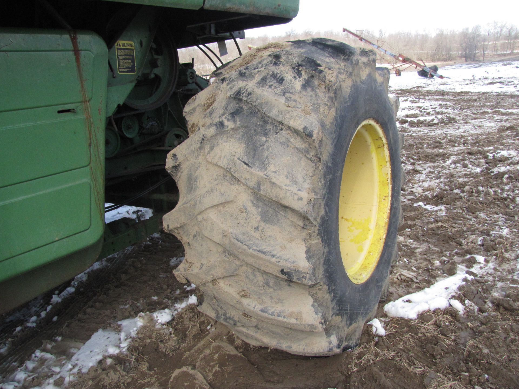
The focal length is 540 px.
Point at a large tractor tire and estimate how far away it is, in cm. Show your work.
Location: (290, 194)
Endpoints: (283, 349), (298, 41)
Size in the image = sqrt((298 - 283)**2 + (349 - 41)**2) = 308 px
True size ~ 138.4 cm
Distance from the camera = focal length * true size / size in the image = 540 * 138.4 / 308 = 242.6 cm
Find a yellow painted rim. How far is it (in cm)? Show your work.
Location: (363, 201)
Endpoints: (357, 282), (371, 118)
Size in the image = sqrt((371 - 357)**2 + (282 - 118)**2) = 165 px
True size ~ 96.5 cm
Distance from the camera = focal length * true size / size in the image = 540 * 96.5 / 165 = 315.8 cm
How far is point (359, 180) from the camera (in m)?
3.214
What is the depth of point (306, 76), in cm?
241.2
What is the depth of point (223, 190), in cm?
236.5
